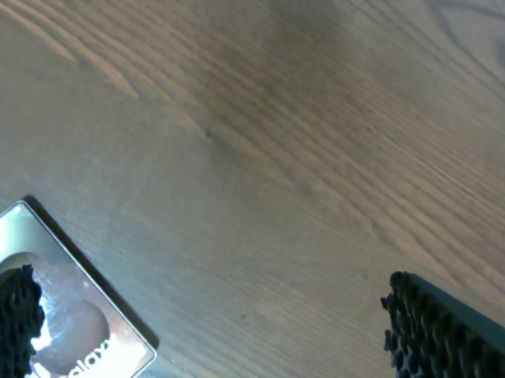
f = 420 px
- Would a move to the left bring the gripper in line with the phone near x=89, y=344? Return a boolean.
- true
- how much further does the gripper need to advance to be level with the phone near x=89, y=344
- Estimated 148 mm.
